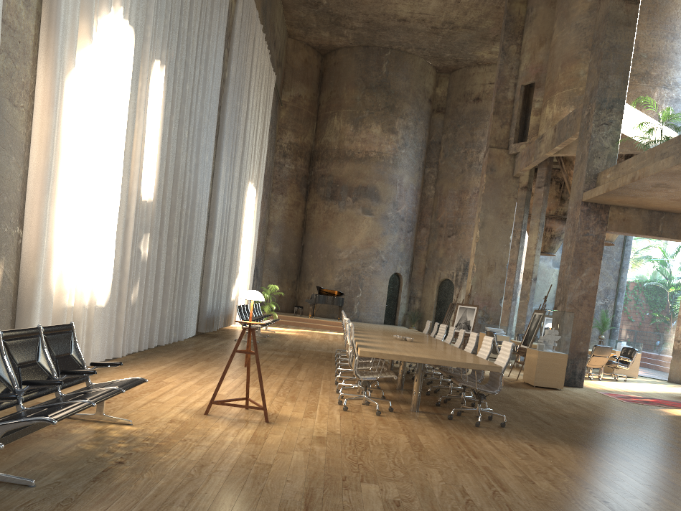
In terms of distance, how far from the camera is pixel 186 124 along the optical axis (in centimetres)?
1177

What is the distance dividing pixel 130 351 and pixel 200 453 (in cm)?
524

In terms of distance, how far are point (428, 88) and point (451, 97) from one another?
1.21 m

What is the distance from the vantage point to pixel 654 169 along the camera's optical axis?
10301 mm

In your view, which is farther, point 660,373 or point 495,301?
point 660,373

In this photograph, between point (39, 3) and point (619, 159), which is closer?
point (39, 3)

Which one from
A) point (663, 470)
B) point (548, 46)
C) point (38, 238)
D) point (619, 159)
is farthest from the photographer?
point (548, 46)

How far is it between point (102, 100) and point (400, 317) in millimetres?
21143

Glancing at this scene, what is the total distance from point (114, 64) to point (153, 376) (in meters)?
3.85

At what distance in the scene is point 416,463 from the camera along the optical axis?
514 centimetres

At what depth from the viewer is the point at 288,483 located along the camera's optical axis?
165 inches

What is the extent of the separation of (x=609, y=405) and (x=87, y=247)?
28.5 feet

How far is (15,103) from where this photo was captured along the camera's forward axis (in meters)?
6.18

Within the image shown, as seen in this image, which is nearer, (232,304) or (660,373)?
(232,304)

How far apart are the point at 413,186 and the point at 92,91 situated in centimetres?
2104

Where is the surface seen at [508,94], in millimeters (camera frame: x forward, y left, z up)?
(20563, -5252, 4969)

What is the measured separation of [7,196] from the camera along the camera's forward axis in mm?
6109

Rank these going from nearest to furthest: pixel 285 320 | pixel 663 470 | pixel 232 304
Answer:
pixel 663 470 < pixel 232 304 < pixel 285 320

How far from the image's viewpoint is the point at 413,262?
2856cm

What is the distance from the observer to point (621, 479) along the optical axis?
536 centimetres

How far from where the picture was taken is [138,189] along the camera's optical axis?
9268 mm

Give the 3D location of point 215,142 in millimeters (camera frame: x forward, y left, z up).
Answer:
(15133, 2879, 2567)

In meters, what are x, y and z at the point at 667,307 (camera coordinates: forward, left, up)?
(35.18, -18.41, -2.91)
